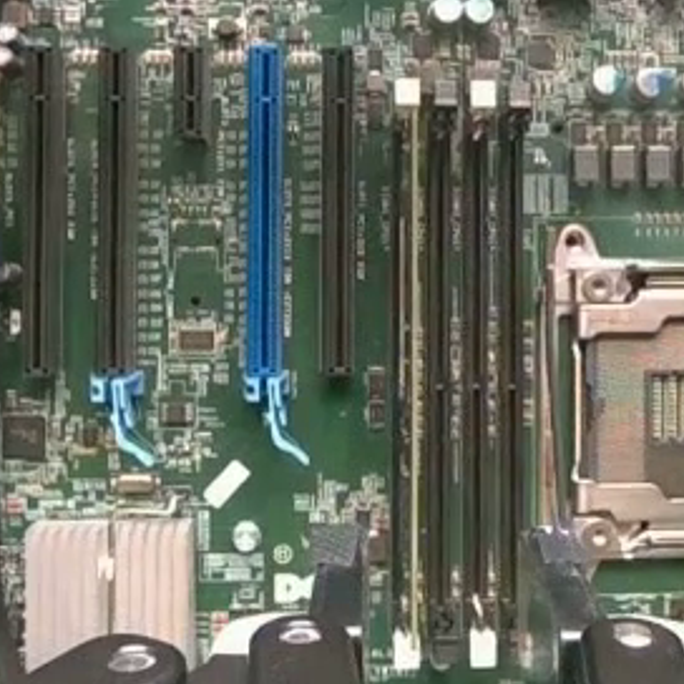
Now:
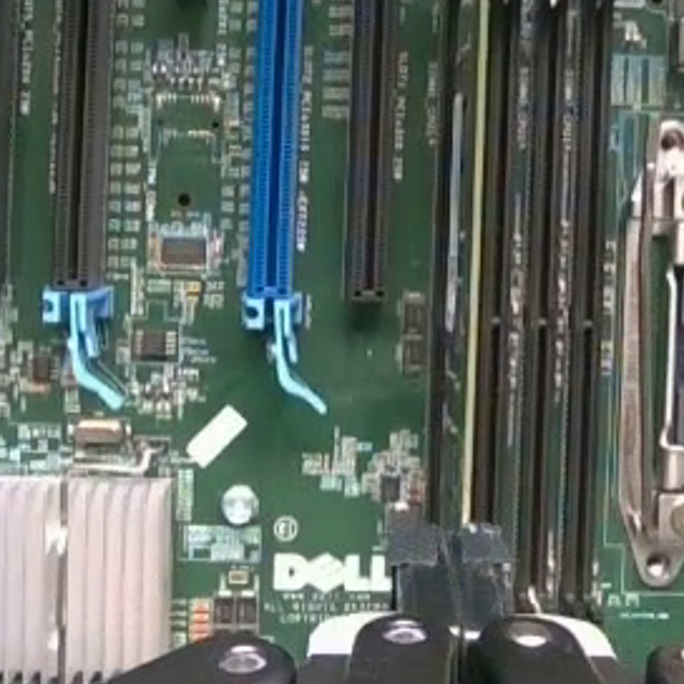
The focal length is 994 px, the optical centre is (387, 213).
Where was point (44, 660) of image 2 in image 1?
hidden
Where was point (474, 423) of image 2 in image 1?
[421, 468]
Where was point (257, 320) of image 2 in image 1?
[254, 395]
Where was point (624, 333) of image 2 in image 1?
[542, 392]
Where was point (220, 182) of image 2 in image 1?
[222, 286]
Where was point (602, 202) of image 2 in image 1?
[520, 290]
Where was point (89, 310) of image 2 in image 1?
[126, 391]
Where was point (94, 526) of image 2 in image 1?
[134, 557]
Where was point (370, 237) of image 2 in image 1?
[340, 326]
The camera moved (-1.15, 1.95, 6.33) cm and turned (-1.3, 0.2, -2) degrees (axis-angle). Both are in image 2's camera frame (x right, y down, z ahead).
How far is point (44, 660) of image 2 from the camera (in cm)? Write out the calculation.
Same point in image 1: hidden, so can't triangulate
Depth ≈ 20.4 cm
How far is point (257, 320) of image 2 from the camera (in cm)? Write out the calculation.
Same point in image 1: (254, 395)
Lens distortion: small
Corrected for the turn = (254, 395) rotated by (1.3, -0.2, 2) degrees = (245, 367)
Parallax in y = 367 − 320 = 47 px
Pixels from centre = 367 − 213 = 154 px
Depth = (focal length × move down − pixels from centre × move ahead) ÷ parallax = (994 × 1.95 − 154 × 6.33) ÷ 47 = (1938.3 − 974.82) ÷ 47 = 963.48 ÷ 47 = 20.5 cm
